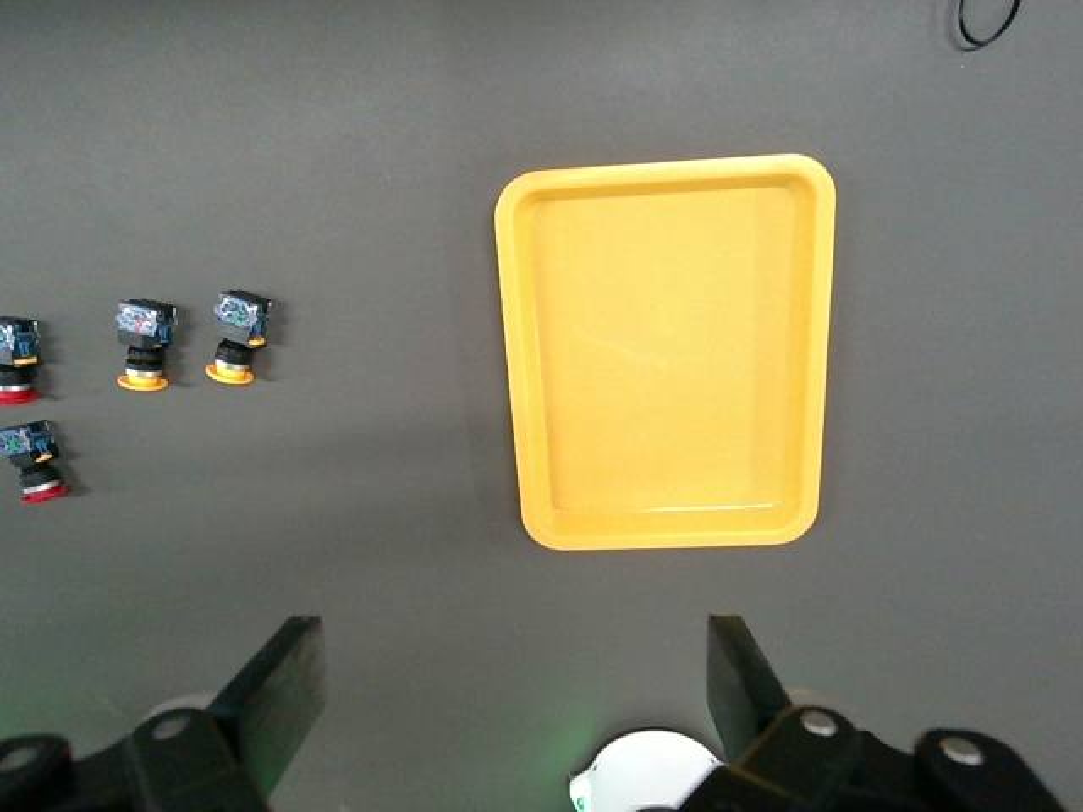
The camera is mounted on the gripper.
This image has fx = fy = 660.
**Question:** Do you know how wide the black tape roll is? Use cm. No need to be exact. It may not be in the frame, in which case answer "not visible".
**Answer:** not visible

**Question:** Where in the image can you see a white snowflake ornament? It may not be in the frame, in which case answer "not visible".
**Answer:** not visible

